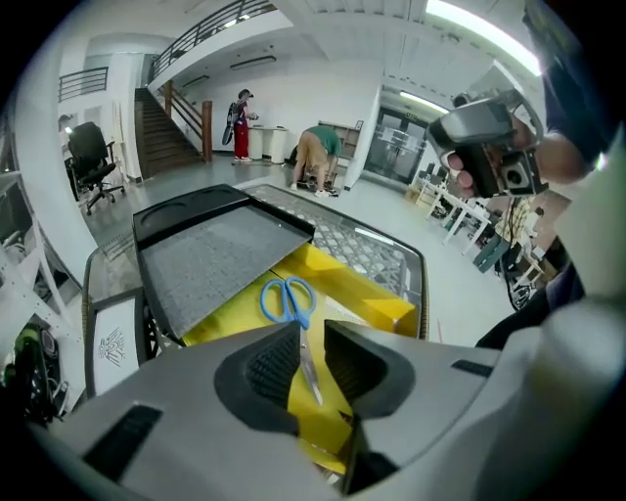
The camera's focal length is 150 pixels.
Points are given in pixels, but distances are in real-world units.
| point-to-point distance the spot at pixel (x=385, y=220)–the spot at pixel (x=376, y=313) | 8 ft. |
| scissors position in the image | (x=288, y=298) |
